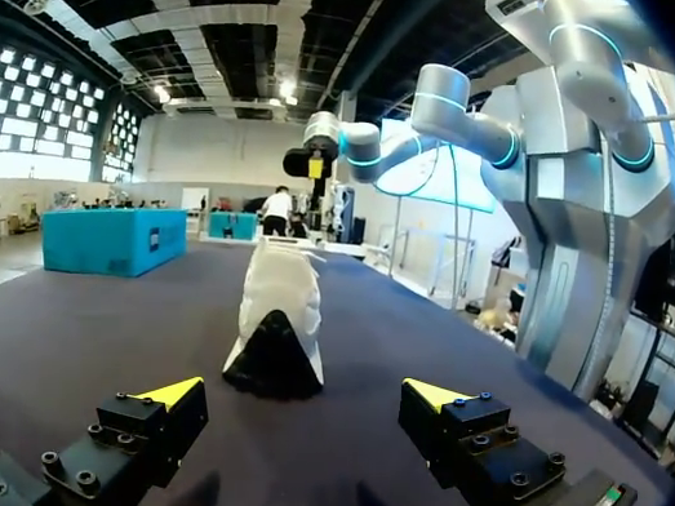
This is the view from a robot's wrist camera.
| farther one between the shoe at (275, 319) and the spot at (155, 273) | the spot at (155, 273) |
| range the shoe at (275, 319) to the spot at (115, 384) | 15.8 centimetres |
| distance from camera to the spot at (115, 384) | 15.4 centimetres |
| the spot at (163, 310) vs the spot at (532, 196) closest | the spot at (163, 310) |
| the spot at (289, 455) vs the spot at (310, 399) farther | the spot at (310, 399) |
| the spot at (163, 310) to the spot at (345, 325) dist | 26.8 centimetres |
